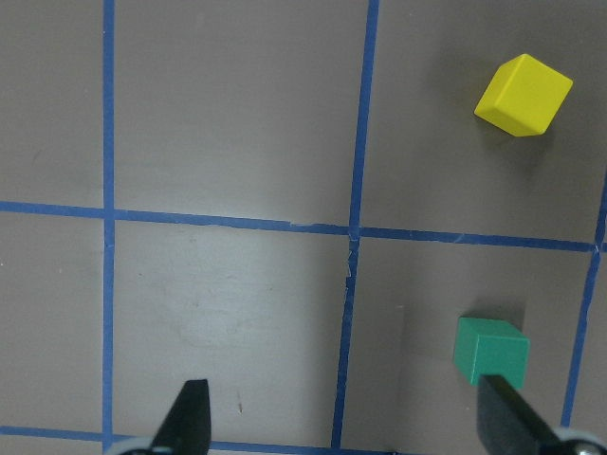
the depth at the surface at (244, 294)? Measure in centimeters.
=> Approximately 43.9 cm
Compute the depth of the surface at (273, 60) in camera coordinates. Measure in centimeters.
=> Approximately 40.7 cm
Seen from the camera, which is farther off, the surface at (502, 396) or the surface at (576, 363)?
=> The surface at (576, 363)
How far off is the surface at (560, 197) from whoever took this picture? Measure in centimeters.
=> Approximately 42.7 cm
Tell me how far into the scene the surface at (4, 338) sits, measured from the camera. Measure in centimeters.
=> Approximately 44.5 cm
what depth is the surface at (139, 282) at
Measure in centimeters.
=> Approximately 43.7 cm
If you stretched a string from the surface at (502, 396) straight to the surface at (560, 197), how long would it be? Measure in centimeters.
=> Approximately 36.3 cm
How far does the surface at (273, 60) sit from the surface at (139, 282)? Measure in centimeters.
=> Approximately 25.1 cm
